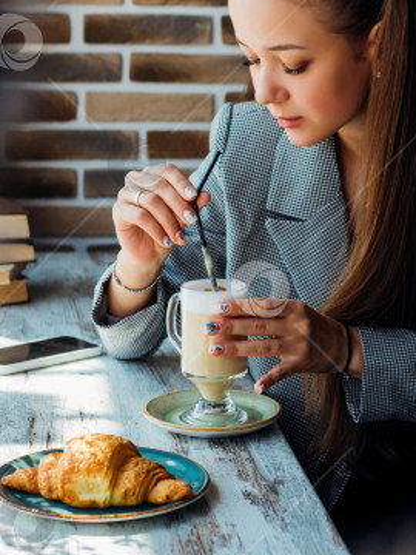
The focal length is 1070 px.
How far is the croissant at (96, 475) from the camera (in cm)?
103.8
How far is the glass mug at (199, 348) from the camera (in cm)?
134.8
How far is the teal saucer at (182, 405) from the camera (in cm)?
132.1
